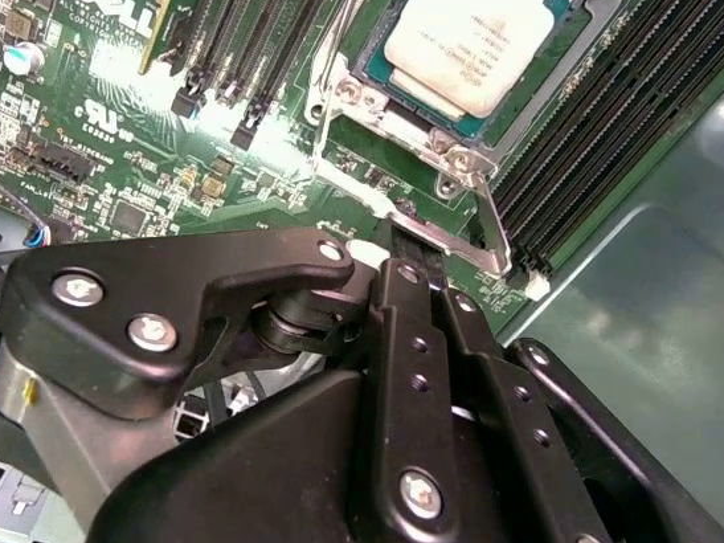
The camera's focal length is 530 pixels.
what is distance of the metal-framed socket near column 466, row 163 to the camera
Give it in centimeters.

about 18.9cm

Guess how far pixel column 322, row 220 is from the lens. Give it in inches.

about 8.2in

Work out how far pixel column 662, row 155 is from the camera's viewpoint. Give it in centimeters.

about 19.5cm

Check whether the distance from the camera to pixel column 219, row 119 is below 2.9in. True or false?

false

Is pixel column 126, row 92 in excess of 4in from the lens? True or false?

true

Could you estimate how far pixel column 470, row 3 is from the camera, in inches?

about 6.3in

